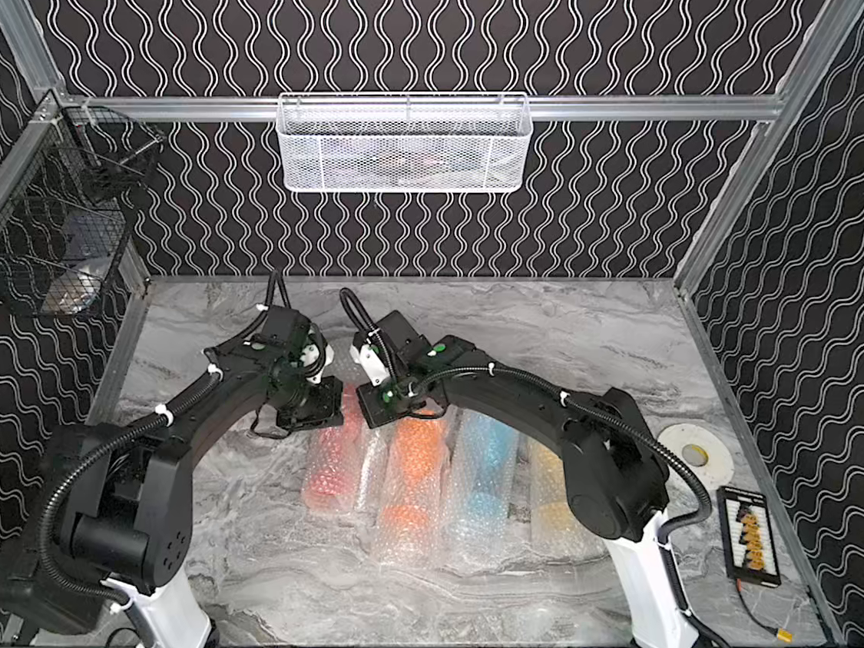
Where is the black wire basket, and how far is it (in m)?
(50, 234), 0.954 m
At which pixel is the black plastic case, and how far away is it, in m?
(41, 584), 0.667 m
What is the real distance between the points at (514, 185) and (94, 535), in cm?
76.2
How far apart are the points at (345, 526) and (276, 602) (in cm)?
14.6
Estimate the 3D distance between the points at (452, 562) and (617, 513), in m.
0.377
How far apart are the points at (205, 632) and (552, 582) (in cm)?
49.3
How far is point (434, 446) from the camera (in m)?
0.895
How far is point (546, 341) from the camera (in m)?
1.135
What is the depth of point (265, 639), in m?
0.797
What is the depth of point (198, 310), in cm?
117.7
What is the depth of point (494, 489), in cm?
85.2
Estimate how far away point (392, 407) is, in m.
0.835
